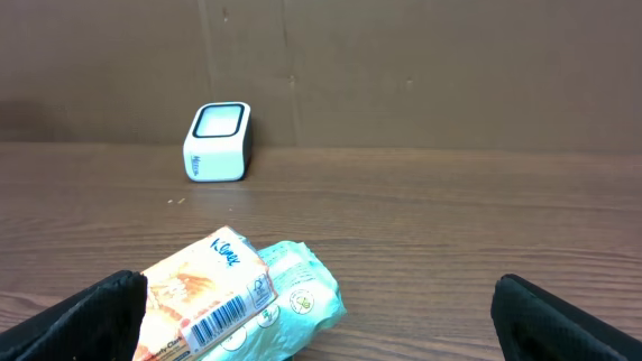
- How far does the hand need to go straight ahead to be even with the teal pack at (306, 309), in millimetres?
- The teal pack at (306, 309) is 66 millimetres ahead.
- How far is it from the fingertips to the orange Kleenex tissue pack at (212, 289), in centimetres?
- 10 centimetres, roughly.
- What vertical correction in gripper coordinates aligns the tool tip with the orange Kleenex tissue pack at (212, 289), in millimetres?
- Go 61 millimetres down.
